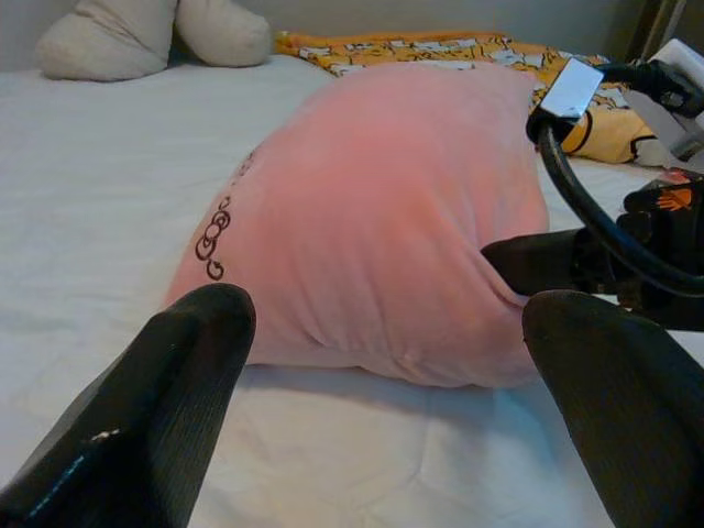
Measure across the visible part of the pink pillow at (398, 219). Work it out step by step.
Physical size ≈ 20.2 cm
Endpoints: (212, 206), (542, 230)
Size in the image = √((542 − 212)² + (230 − 206)²) = 331 px
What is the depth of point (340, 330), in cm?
25.7
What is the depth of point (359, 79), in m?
0.360
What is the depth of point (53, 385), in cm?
27.1
